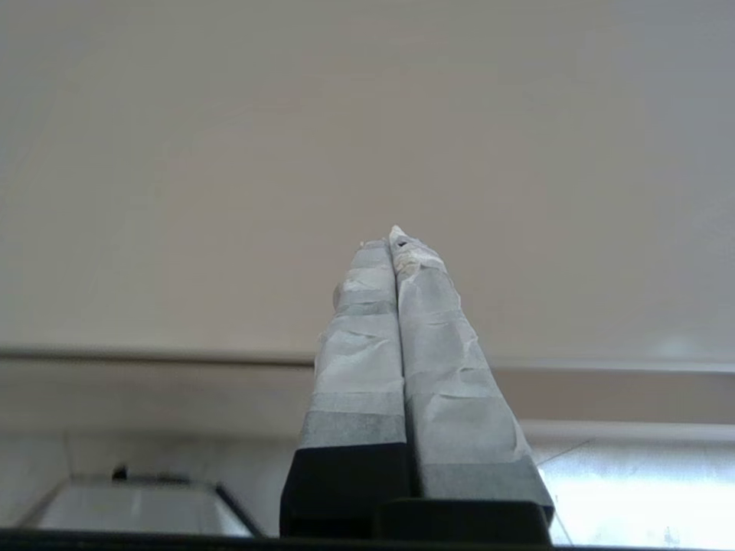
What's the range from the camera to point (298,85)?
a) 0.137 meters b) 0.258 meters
b
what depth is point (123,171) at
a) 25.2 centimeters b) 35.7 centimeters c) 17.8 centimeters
a
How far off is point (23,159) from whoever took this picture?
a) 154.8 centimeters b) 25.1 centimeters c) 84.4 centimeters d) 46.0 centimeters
b
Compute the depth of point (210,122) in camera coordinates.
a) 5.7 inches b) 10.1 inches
b
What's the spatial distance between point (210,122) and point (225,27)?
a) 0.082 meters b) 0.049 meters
b
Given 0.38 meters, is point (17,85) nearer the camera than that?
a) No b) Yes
b
